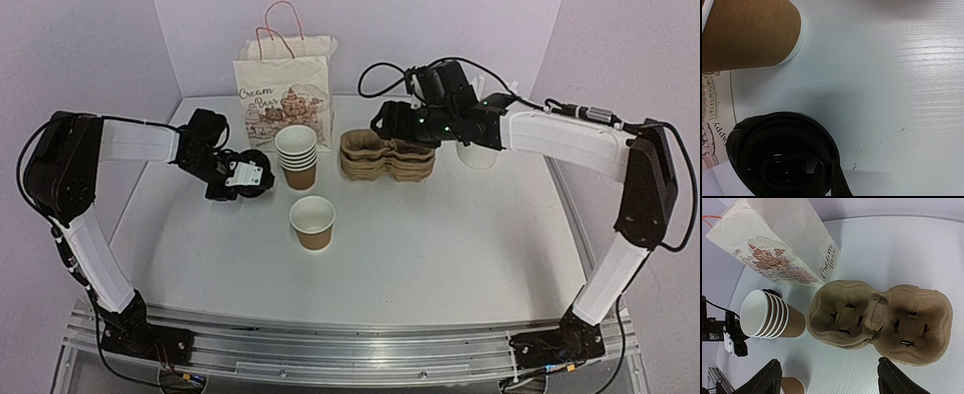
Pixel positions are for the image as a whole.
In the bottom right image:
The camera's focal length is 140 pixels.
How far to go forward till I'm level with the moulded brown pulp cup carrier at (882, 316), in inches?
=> ~3.3 inches
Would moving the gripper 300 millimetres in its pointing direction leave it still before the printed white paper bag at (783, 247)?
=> no
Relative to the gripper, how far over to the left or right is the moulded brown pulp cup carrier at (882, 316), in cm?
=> 7.0 centimetres right
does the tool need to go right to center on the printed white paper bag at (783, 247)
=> no
